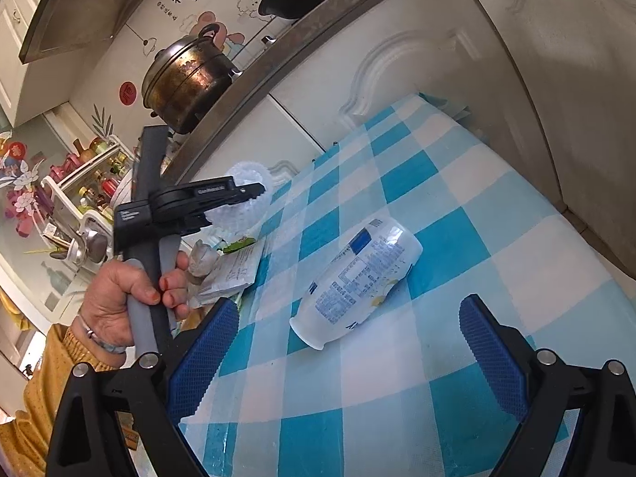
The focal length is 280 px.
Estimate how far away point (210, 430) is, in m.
0.191
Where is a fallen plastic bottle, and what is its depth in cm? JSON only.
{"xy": [355, 280], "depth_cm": 16.4}
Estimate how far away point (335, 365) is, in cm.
17.2
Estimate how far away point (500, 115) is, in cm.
48.8
